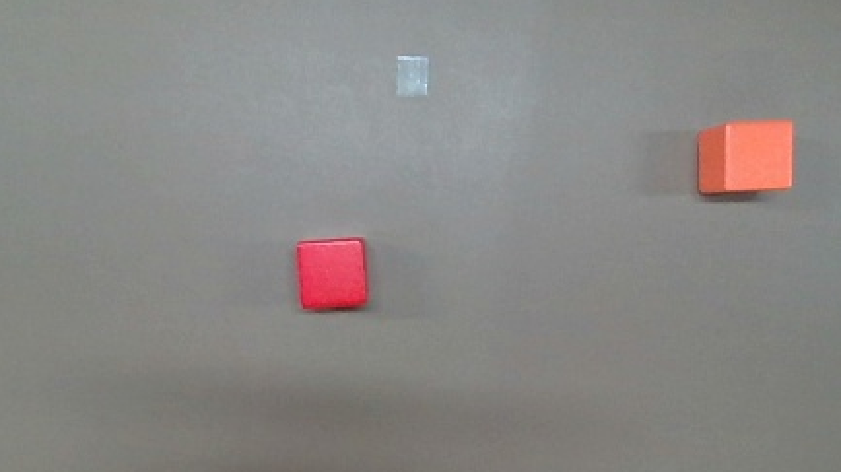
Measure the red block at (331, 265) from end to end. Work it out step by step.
True span ≈ 5.0 cm
Opposite edges: (330, 239), (335, 307)
Apparent span = √((335 − 330)² + (307 − 239)²) = 68 px
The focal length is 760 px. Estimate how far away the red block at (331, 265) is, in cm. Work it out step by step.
Distance = focal length × true span / apparent span = 760 × 5.0 / 68 = 55.9 cm
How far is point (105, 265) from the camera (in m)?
0.602
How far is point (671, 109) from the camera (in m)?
0.584
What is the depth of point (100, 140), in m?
0.590
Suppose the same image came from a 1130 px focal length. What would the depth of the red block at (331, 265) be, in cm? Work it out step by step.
Distance = focal length × true span / apparent span = 1130 × 5.0 / 68 = 83.1 cm
